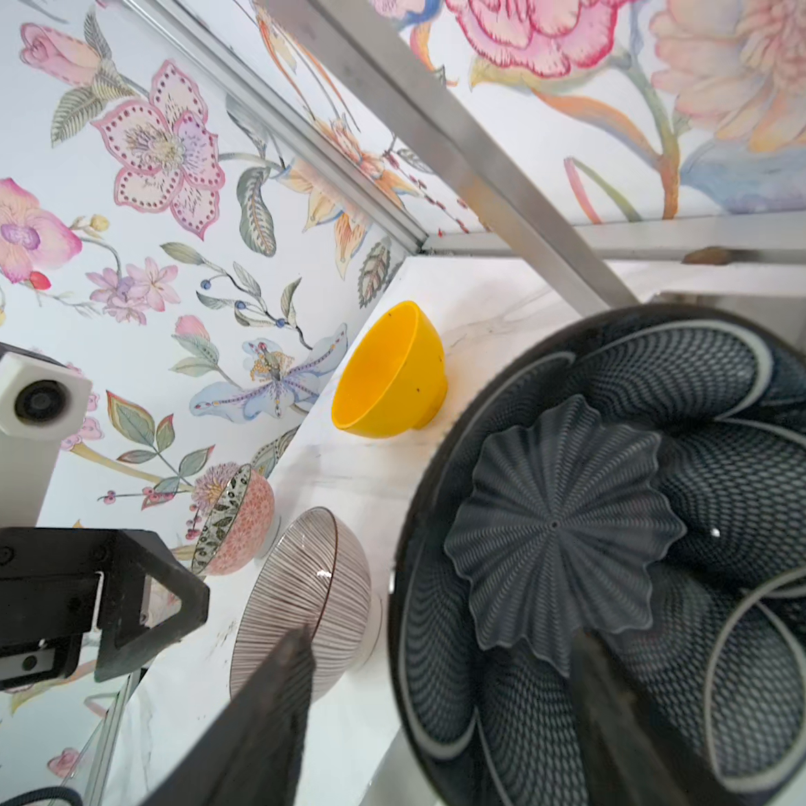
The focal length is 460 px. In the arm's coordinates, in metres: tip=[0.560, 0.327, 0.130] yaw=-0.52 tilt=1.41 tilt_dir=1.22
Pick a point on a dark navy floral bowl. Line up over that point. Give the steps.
Dark navy floral bowl: pixel (611, 534)
Where the gripper would land: (429, 654)
Error right in the picture ≈ 0.024 m
Error up in the picture ≈ 0.041 m
Picture right, in the arm's axes = (cos(yaw), sin(yaw)) = (cos(-0.52), sin(-0.52)) = (0.868, -0.497)
Picture up, in the arm's axes = (-sin(yaw), cos(yaw)) = (0.497, 0.868)
Move = error right × picture right + error up × picture up = 0.024 × (0.868, -0.497) + 0.041 × (0.497, 0.868) = (0.041, 0.024) m
Target = tip + move = (0.560, 0.327) + (0.041, 0.024) = (0.601, 0.351) m
Distance to move = √(0.041² + 0.024²) = 0.048 m
Already lined up (within 0.02 m)? 0.048 ≥ 0.02, so no
